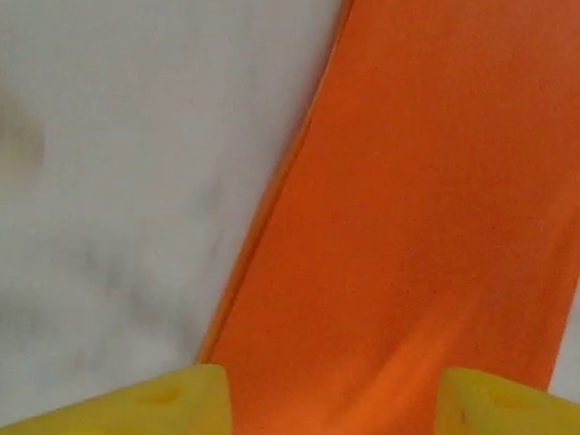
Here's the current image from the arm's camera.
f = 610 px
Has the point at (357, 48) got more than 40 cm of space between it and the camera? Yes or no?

No

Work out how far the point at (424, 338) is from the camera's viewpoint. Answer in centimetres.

It's about 32.7 cm away.

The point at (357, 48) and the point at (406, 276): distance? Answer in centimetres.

It comes to 11.8 cm.

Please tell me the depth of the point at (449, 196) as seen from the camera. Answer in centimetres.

Depth: 33.1 cm.

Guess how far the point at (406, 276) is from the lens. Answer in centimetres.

The depth is 31.3 cm.

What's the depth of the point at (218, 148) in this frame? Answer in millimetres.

It's about 238 mm away.

